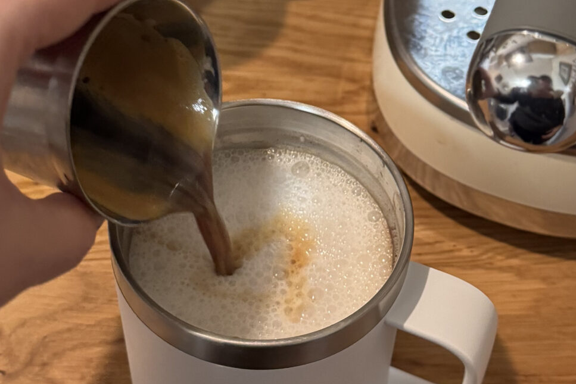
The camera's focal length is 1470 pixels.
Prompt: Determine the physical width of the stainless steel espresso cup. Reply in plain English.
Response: Width-wise, the stainless steel espresso cup comes in at 6.3 centimetres.

